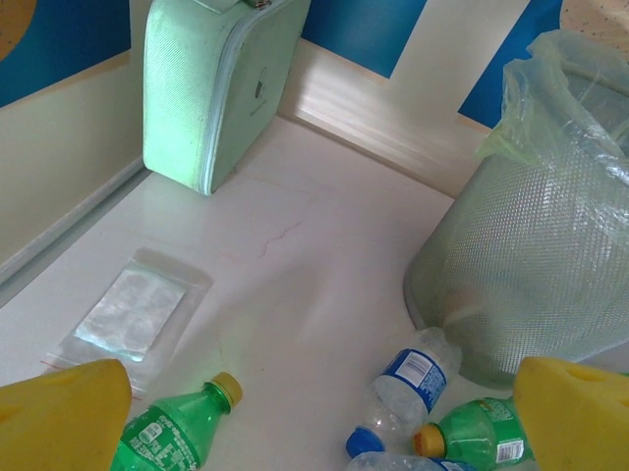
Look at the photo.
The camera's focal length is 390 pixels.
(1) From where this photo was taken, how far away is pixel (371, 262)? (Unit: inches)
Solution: 20.6
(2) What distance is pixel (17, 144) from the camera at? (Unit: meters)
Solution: 0.358
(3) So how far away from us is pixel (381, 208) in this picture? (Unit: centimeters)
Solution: 60.9
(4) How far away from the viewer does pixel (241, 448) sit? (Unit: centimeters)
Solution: 32.9
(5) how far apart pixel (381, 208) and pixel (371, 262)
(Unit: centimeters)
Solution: 12.0
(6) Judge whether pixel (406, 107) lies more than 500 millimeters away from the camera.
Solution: Yes.
